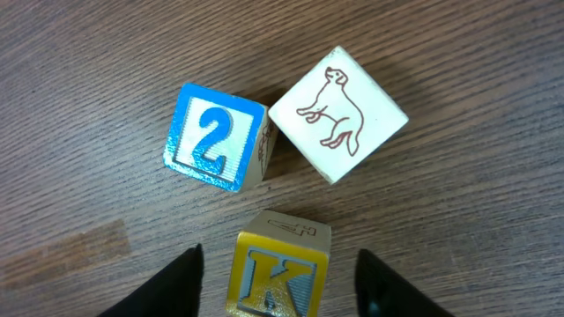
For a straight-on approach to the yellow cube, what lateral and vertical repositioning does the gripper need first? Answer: 0.001 metres right; 0.005 metres up.
